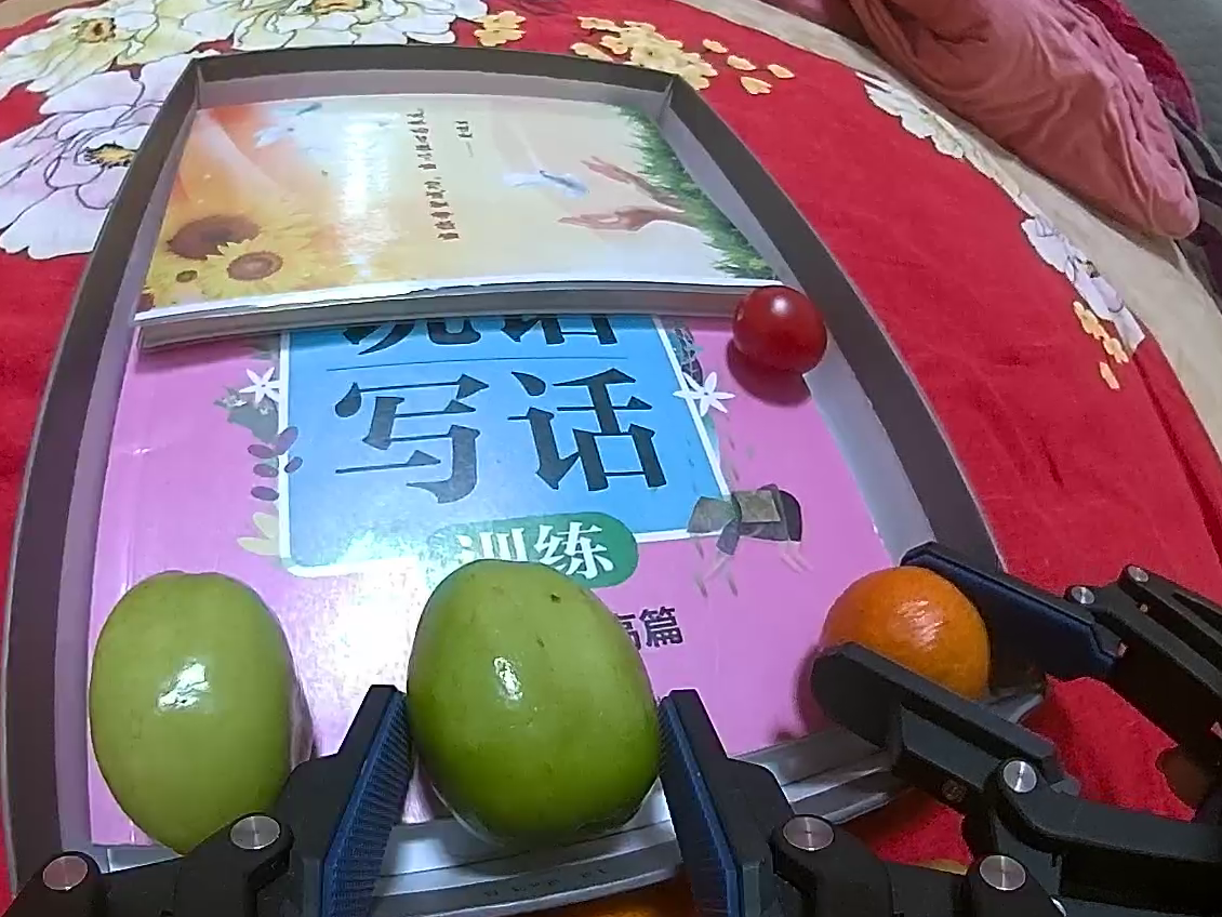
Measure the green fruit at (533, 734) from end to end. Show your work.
Physical size ≈ 4.8 cm
Edges: (533, 562), (533, 845)
Size in pixels = 845 − 562 = 283 px
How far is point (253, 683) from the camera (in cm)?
9.5
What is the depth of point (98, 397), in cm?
14.0
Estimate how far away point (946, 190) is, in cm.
30.0
